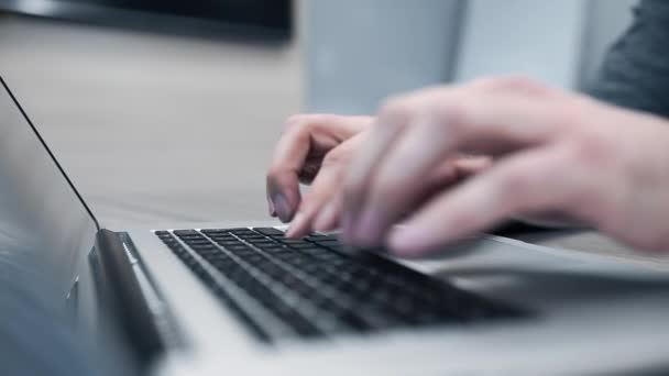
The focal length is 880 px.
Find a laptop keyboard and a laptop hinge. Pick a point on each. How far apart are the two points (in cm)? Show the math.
Laptop keyboard: pixel (320, 284), depth ≈ 37.1 cm
Laptop hinge: pixel (125, 299), depth ≈ 35.3 cm
Difference in the image plane ≈ 7.8 cm
Depth difference = 37.1 − 35.3 = 1.8 cm
Total distance = √(difference in the image plane² + depth difference²) = √(7.8² + 1.8²) = 8.0 cm
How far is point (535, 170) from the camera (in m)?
0.332
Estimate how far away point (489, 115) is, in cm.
34.7
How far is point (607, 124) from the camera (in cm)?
34.2
